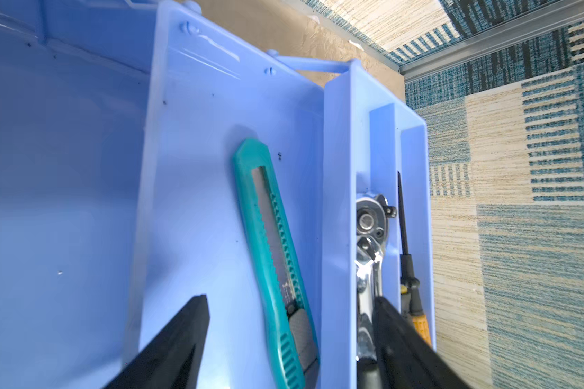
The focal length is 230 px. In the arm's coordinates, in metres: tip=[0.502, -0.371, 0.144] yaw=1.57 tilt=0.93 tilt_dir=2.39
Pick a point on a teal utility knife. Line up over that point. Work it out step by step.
Teal utility knife: at (274, 250)
Spot straight below the gripper: (228, 288)
Offset right in the picture ≈ 0.023 m
Offset up in the picture ≈ 0.017 m
Picture right, in the arm's axes = (cos(yaw), sin(yaw)) = (cos(1.57), sin(1.57)) = (0.001, 1.000)
Picture up, in the arm's axes = (-sin(yaw), cos(yaw)) = (-1.000, 0.001)
Move = offset right × picture right + offset up × picture up = 0.023 × (0.001, 1.000) + 0.017 × (-1.000, 0.001) = (-0.017, 0.023) m
Target = tip + move = (0.502, -0.371) + (-0.017, 0.023) = (0.485, -0.348) m
Distance to move = √((-0.017)² + 0.023²) = 0.029 m
Lined up before moving (within 0.02 m)? 0.029 ≥ 0.02, so no
